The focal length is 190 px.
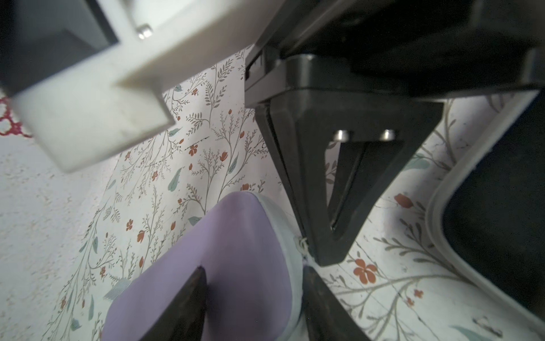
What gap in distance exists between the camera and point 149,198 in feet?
0.890

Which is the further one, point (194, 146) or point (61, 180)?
point (61, 180)

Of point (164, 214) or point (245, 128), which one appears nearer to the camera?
point (245, 128)

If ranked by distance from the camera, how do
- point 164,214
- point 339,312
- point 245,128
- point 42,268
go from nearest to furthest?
point 339,312 < point 245,128 < point 164,214 < point 42,268

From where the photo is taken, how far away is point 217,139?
0.758ft

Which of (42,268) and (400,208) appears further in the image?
(42,268)

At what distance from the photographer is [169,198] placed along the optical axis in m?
0.245

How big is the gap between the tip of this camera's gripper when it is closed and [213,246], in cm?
3.0

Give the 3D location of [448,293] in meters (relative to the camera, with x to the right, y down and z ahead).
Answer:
(0.090, 0.056, 0.091)

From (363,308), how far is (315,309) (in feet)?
0.171

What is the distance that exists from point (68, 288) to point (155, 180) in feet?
0.813

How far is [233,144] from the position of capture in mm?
211

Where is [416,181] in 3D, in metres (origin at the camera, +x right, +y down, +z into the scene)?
(0.091, 0.007, 0.111)

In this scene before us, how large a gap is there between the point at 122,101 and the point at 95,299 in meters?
0.337

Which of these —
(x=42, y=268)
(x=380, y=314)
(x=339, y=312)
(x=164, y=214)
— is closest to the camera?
(x=339, y=312)

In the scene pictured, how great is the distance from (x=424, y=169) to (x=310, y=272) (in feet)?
0.289

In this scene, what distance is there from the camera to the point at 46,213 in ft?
1.049

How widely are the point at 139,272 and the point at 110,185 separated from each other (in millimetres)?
213

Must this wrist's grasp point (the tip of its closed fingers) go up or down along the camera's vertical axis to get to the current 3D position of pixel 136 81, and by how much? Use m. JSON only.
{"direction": "up", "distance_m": 0.075}

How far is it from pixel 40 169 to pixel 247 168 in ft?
1.235

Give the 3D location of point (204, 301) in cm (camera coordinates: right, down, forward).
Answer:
(-2.5, 5.7, 8.8)

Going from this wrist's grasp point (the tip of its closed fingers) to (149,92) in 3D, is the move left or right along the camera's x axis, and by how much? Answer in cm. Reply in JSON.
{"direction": "left", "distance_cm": 3.4}

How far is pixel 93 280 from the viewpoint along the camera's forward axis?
282 millimetres

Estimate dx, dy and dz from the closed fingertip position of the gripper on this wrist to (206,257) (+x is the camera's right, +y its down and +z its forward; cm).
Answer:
(-3.0, -0.4, 1.1)

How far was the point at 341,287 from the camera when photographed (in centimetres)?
11.4

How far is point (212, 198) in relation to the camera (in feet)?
0.663

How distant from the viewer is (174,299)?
2.79 inches
